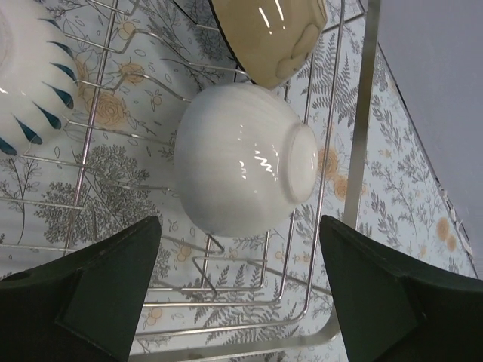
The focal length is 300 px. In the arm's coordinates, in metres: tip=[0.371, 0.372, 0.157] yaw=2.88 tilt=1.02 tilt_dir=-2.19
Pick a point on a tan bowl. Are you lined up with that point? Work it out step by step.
Tan bowl: pixel (270, 35)
Where the gripper would land if lowered straight down: (204, 217)
Offset right in the image ≈ 0.037 m
Offset up in the image ≈ 0.120 m
Image right, in the arm's axes = (cos(yaw), sin(yaw)) = (cos(2.88), sin(2.88)) = (-0.966, 0.259)
Image up, in the arm's axes = (-sin(yaw), cos(yaw)) = (-0.259, -0.966)
Move = offset right × image right + offset up × image up = 0.037 × (-0.966, 0.259) + 0.120 × (-0.259, -0.966) = (-0.067, -0.106) m
Goal = tip + move = (0.371, 0.372) + (-0.067, -0.106) = (0.304, 0.266) m
Length of the move = √((-0.067)² + (-0.106)²) = 0.125 m
Lined up (within 0.02 m)? 0.125 ≥ 0.02, so no
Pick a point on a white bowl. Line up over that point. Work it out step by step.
White bowl: pixel (245, 151)
Where the gripper would land if lowered straight down: (204, 217)
Offset right in the image ≈ 0.016 m
Offset up in the image ≈ 0.041 m
Image right, in the arm's axes = (cos(yaw), sin(yaw)) = (cos(2.88), sin(2.88)) = (-0.966, 0.259)
Image up, in the arm's axes = (-sin(yaw), cos(yaw)) = (-0.259, -0.966)
Move = offset right × image right + offset up × image up = 0.016 × (-0.966, 0.259) + 0.041 × (-0.259, -0.966) = (-0.026, -0.035) m
Goal = tip + move = (0.371, 0.372) + (-0.026, -0.035) = (0.345, 0.337) m
Length of the move = √((-0.026)² + (-0.035)²) = 0.044 m
Already lined up (within 0.02 m)? 0.044 ≥ 0.02, so no
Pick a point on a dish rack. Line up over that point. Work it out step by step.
Dish rack: pixel (213, 252)
Where the gripper would land if lowered straight down: (204, 217)
Offset right in the image ≈ 0.047 m
Offset up in the image ≈ -0.040 m
Image right, in the arm's axes = (cos(yaw), sin(yaw)) = (cos(2.88), sin(2.88)) = (-0.966, 0.259)
Image up, in the arm's axes = (-sin(yaw), cos(yaw)) = (-0.259, -0.966)
Move = offset right × image right + offset up × image up = 0.047 × (-0.966, 0.259) + (-0.040) × (-0.259, -0.966) = (-0.035, 0.051) m
Goal = tip + move = (0.371, 0.372) + (-0.035, 0.051) = (0.336, 0.423) m
Length of the move = √((-0.035)² + 0.051²) = 0.062 m
Already lined up (within 0.02 m)? 0.062 ≥ 0.02, so no
